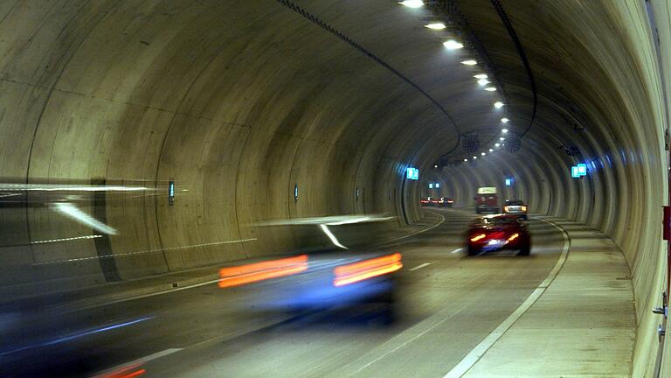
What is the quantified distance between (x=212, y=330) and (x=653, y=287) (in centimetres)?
637

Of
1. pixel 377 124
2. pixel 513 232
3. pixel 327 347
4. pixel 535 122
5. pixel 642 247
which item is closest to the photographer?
pixel 327 347

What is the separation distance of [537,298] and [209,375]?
8554 millimetres

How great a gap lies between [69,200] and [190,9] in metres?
4.37

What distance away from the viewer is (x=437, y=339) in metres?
12.2

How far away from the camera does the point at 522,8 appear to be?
17516 mm

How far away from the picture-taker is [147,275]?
20000mm

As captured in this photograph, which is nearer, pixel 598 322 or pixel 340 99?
pixel 598 322

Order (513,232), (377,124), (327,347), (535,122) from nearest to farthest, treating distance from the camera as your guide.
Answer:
(327,347) < (513,232) < (377,124) < (535,122)

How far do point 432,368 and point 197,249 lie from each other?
1415cm

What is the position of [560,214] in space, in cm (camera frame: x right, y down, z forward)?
(1746, 200, 6706)

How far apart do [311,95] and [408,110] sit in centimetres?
1142

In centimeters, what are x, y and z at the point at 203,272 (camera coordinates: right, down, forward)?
(-331, 209, 2162)

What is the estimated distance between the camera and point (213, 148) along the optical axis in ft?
78.9

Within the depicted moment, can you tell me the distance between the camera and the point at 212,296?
17625mm

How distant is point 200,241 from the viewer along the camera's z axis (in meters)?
23.9

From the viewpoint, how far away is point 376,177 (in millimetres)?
46500

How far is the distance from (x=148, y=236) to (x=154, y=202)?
1.10m

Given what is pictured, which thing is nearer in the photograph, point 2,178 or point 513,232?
point 2,178

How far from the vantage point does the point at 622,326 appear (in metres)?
12.9

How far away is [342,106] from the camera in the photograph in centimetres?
3069

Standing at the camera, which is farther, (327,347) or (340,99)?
(340,99)

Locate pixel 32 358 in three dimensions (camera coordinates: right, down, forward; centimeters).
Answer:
(-371, 207, 1060)
